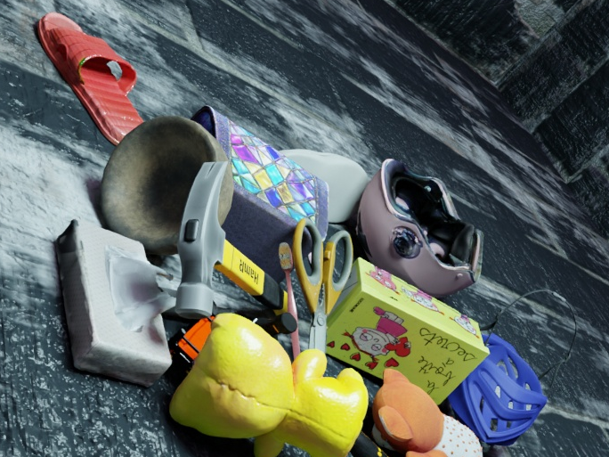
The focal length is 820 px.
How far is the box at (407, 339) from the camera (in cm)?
113.6
